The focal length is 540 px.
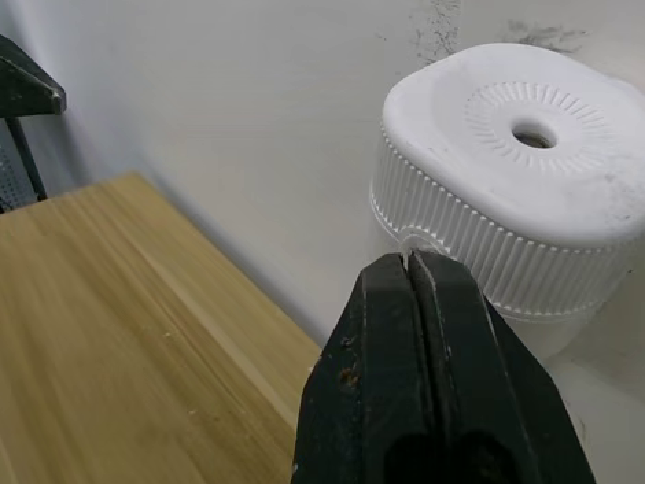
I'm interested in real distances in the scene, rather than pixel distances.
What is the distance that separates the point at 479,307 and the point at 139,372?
0.334 metres

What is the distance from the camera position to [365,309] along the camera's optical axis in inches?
2.95

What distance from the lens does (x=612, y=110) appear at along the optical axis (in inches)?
4.14

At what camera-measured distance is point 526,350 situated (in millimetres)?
70

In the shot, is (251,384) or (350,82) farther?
(251,384)

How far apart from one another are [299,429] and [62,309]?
405mm

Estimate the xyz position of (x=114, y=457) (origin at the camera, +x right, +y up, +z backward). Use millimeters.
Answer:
(-118, -122, -319)

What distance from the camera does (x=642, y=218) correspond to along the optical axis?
0.088 meters

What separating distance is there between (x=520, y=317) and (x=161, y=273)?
0.387 metres

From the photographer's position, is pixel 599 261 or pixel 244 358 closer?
pixel 599 261

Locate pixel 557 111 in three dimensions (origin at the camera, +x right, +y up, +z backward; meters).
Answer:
(0.049, 0.027, -0.107)

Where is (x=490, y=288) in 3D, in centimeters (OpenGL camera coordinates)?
(3.0, -0.8, -9.4)

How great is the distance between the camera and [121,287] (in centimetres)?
43.4

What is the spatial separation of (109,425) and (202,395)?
0.182ft

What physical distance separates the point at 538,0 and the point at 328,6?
127mm

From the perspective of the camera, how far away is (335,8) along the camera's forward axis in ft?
0.756

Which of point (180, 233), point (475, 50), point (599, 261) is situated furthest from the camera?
point (180, 233)

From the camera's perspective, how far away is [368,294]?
0.255 ft

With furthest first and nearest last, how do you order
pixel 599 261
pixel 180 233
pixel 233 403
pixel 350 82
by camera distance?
pixel 180 233 > pixel 233 403 > pixel 350 82 > pixel 599 261

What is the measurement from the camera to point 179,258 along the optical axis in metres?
0.461

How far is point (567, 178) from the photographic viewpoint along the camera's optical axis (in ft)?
0.303
